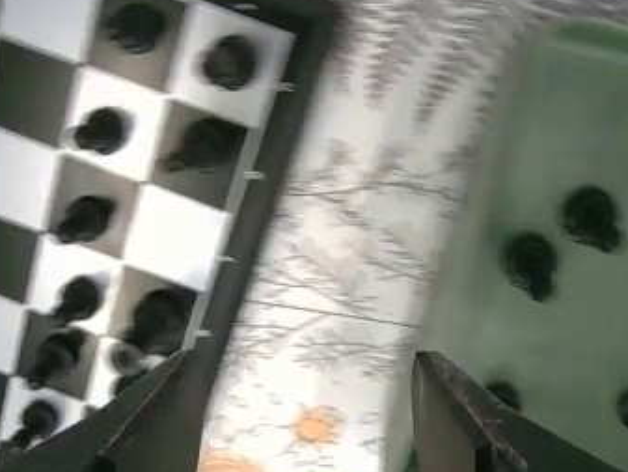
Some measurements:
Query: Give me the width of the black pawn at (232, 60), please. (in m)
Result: about 0.016 m
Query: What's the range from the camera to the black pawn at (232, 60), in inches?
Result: about 9.3 in
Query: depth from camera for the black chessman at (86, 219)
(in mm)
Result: about 256 mm
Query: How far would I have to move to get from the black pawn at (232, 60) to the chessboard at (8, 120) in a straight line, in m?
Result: about 0.085 m
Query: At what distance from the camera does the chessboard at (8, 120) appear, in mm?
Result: about 256 mm
